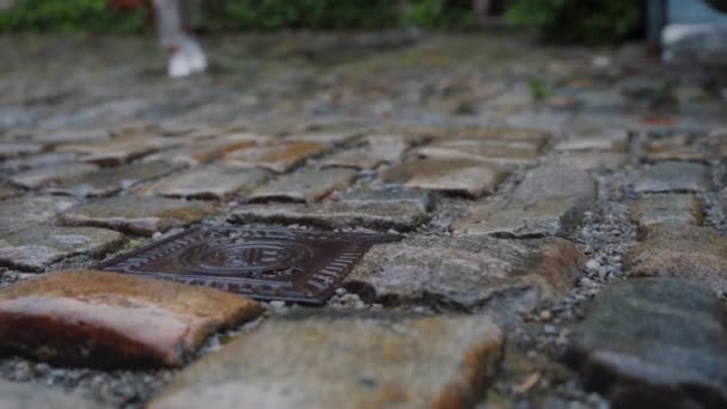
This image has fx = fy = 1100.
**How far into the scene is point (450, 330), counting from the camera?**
roughly 689 mm

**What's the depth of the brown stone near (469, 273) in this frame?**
roughly 780 mm

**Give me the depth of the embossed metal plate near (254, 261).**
roughly 848 mm

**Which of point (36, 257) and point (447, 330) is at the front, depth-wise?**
point (447, 330)

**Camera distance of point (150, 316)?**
roughly 716 mm

